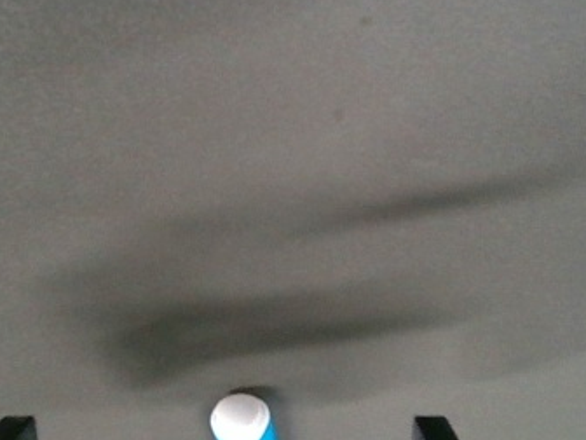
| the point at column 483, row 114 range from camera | 12.9 centimeters |
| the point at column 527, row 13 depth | 11.6 centimeters |
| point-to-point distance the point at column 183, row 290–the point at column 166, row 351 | 2.1 centimeters |
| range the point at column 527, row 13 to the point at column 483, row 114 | 2.0 centimeters |
